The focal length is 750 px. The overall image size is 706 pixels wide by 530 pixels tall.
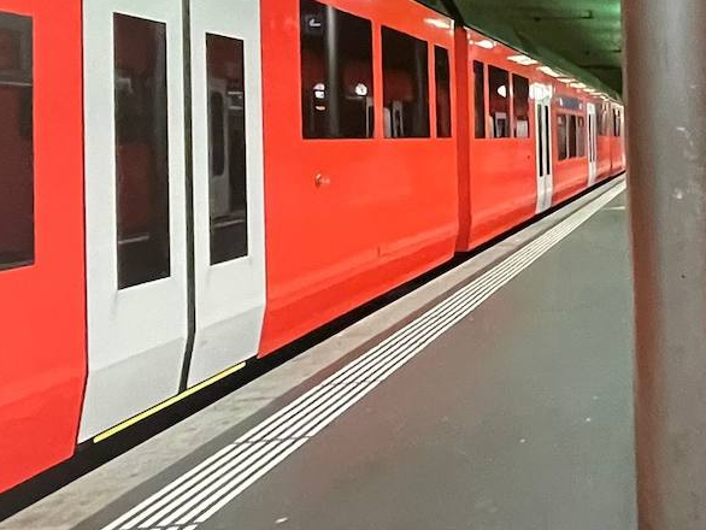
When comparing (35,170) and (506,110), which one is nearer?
(35,170)

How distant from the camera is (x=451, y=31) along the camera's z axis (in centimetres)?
750

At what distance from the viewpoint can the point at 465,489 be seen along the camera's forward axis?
9.77ft

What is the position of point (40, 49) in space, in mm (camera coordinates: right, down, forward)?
(-1070, -782, 2921)

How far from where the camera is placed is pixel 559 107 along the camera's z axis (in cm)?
1438

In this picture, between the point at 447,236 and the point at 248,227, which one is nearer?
the point at 248,227

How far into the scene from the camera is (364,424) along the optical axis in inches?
146

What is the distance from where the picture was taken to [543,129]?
1284 centimetres

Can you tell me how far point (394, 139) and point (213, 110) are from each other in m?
2.40

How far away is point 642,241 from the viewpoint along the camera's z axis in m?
1.72

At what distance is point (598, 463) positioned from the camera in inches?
119

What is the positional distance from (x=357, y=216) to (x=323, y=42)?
1.24m

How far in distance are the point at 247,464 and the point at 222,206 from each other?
1.24 m

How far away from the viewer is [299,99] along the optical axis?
452cm

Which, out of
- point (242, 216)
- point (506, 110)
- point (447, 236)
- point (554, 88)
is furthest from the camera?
point (554, 88)

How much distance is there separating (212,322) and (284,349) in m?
1.38

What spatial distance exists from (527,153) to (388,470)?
359 inches

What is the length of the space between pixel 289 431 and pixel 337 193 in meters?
1.85

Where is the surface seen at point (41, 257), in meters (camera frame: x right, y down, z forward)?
(-1.05, -0.05, 3.00)

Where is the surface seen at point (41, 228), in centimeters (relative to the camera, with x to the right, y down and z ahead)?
(-106, -15, 299)

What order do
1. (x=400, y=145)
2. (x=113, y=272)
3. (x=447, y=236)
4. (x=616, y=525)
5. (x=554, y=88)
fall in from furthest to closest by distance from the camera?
(x=554, y=88) > (x=447, y=236) > (x=400, y=145) > (x=113, y=272) > (x=616, y=525)

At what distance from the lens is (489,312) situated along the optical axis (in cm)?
570
